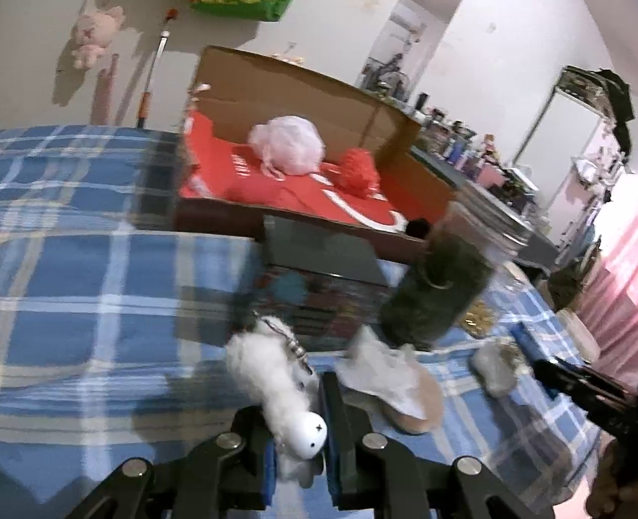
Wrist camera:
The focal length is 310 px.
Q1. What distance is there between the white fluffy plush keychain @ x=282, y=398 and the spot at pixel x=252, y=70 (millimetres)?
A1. 425

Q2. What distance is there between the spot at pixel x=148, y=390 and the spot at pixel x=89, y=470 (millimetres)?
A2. 47

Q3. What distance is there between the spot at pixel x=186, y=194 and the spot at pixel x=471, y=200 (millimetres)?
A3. 184

